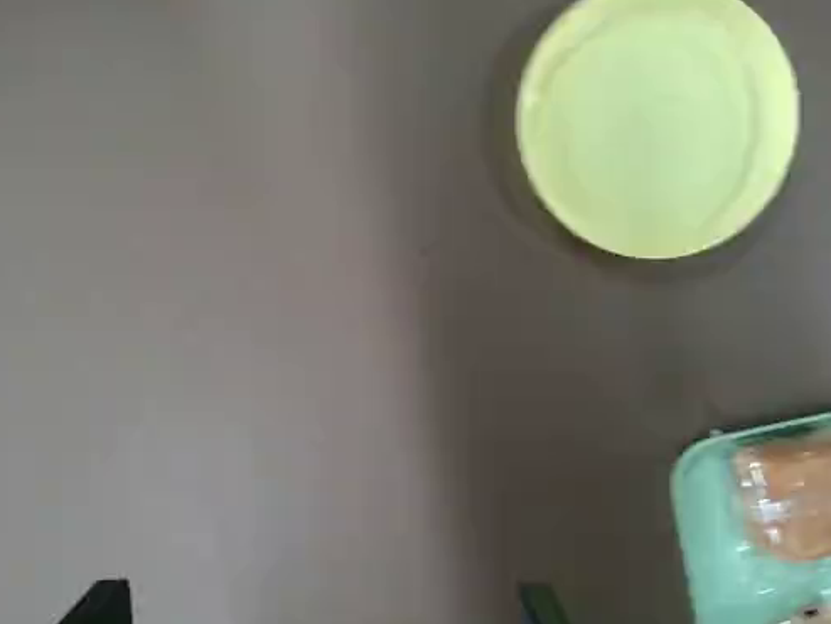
Q: Would the smooth matt mint-green plastic tray at x=742, y=589 be too far away for the gripper fingertips to reach if they can move at most 70 centimetres in a straight line?
A: No.
Q: Keeping the camera still, which direction would the yellow plate at x=659, y=108 have to move to be centred left-to-right in the image? Answer left or right.
A: Left.
Q: Say whether the smooth matt mint-green plastic tray at x=742, y=589 appears up or down from the yellow plate at x=659, y=108 in the image.
A: Down.
